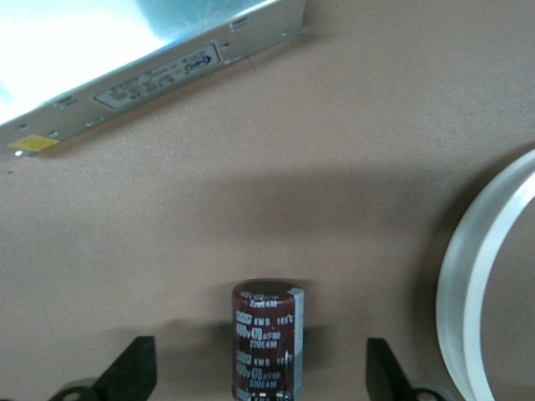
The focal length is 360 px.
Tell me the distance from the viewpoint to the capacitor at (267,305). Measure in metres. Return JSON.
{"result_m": 0.140}
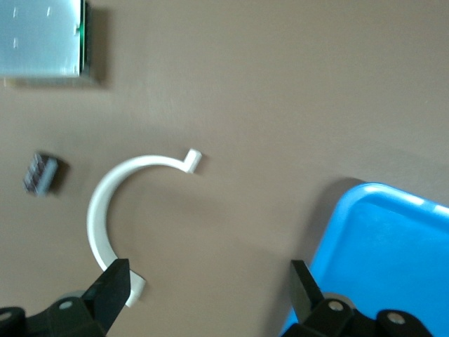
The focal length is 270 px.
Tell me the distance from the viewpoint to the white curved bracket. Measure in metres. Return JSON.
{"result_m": 0.324}
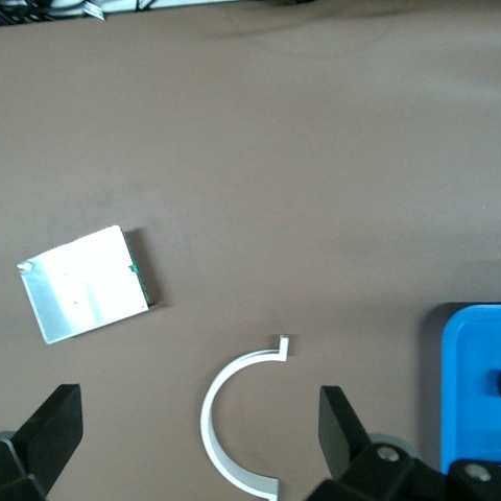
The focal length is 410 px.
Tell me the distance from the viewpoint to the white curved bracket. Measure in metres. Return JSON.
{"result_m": 0.457}
